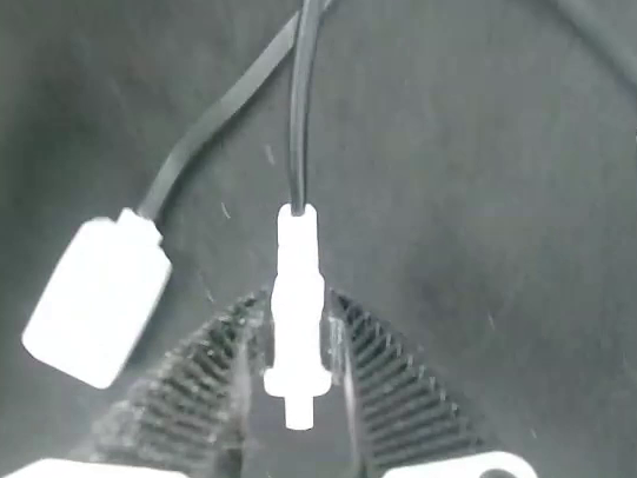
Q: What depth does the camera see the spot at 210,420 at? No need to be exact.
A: Close to 9 centimeters.
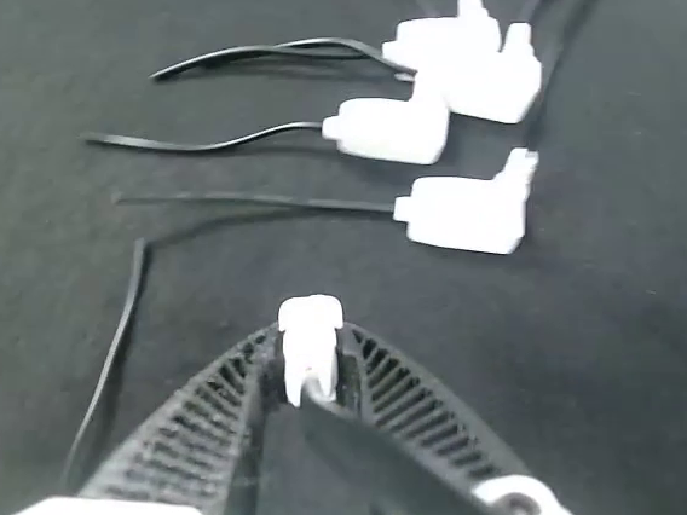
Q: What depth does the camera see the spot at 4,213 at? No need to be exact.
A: Close to 26 centimeters.
